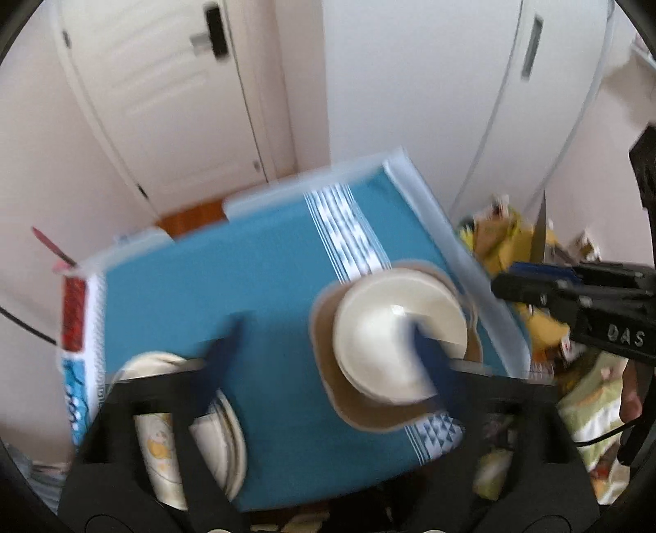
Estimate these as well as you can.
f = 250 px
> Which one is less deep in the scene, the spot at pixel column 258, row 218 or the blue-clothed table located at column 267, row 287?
the blue-clothed table located at column 267, row 287
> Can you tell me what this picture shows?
A wide-angle view from a gripper looks down on a table with a blue cloth, holding a white bowl in a tan dish and a stack of plates, with white doors behind.
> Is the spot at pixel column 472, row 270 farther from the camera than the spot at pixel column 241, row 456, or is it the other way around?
the spot at pixel column 472, row 270
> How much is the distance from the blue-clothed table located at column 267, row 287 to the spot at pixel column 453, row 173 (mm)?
569 mm
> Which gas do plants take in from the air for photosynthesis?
Carbon dioxide
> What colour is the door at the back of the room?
White
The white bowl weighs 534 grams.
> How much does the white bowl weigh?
534 grams
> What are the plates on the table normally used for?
They are normally used for serving and eating food.
